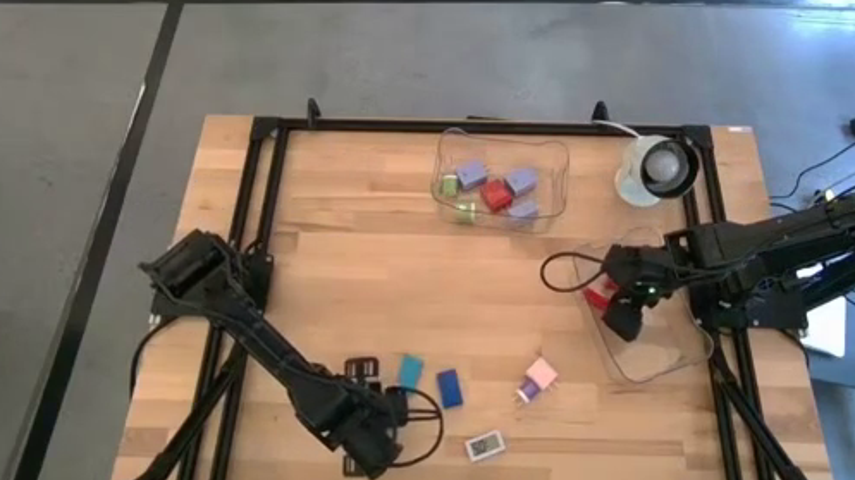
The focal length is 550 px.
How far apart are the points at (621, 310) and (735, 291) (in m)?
0.201
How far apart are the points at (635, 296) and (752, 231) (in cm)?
21.8
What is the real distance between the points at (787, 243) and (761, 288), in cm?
19.0
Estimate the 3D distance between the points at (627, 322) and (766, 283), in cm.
24.3
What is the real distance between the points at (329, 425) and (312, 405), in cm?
4.0
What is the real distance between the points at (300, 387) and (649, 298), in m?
0.546
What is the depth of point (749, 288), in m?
0.884
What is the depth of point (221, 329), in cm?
64.3
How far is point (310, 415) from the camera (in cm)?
71.0
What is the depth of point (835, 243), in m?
0.792
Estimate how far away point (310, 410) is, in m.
0.710
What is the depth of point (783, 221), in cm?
73.7
